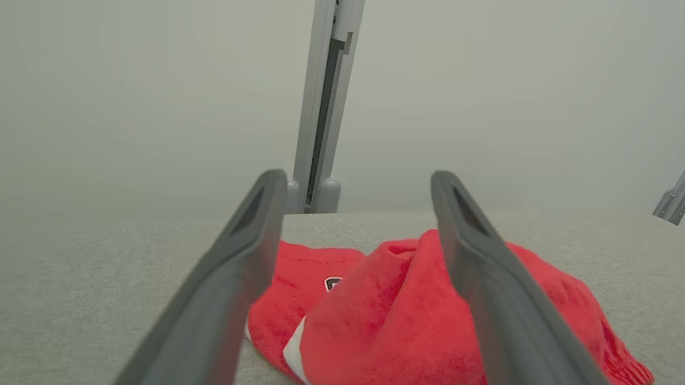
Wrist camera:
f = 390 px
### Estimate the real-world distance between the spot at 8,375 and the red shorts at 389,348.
~7.9 inches

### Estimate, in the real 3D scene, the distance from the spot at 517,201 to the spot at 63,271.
~32.1 inches

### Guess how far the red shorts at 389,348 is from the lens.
~6.7 inches

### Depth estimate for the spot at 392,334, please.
~6.9 inches

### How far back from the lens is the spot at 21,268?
~11.1 inches

